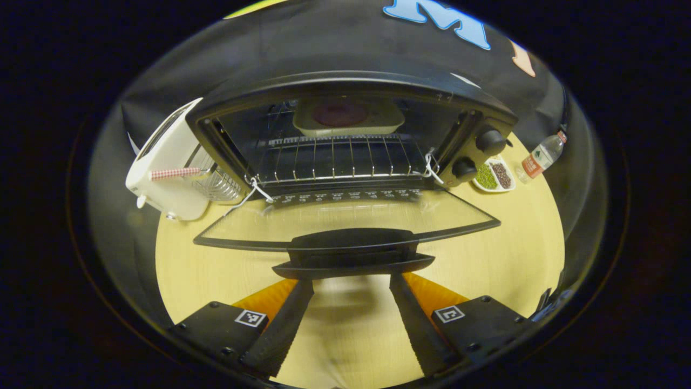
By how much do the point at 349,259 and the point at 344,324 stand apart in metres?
0.140

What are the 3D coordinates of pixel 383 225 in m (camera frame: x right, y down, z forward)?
(0.049, 0.041, 0.223)

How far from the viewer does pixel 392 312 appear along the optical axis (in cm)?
16.2

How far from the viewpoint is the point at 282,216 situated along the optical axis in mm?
233

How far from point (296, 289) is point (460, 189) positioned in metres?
0.291

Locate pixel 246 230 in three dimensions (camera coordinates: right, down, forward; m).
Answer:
(-0.149, 0.056, 0.221)

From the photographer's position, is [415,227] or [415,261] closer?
[415,261]

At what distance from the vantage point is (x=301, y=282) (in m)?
0.113

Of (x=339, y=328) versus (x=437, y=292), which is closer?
(x=437, y=292)

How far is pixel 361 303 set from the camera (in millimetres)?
171

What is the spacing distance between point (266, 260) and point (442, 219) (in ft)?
0.836

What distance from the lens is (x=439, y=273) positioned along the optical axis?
0.607 feet

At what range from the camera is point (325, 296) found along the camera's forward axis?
0.577ft

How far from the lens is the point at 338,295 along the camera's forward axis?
0.177 meters

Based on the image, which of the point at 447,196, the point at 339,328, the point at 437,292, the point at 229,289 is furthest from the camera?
the point at 447,196

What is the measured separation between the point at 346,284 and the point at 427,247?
4.64 inches

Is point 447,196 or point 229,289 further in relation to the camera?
point 447,196

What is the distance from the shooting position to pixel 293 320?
0.078 m

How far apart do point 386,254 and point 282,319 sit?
3.12 inches

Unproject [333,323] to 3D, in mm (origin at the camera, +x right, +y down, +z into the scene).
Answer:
(-16, 173, 157)

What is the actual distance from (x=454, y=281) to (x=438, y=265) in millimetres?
40

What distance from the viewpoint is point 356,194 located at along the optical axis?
0.805ft

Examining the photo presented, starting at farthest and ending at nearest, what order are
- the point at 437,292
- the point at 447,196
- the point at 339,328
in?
1. the point at 447,196
2. the point at 339,328
3. the point at 437,292
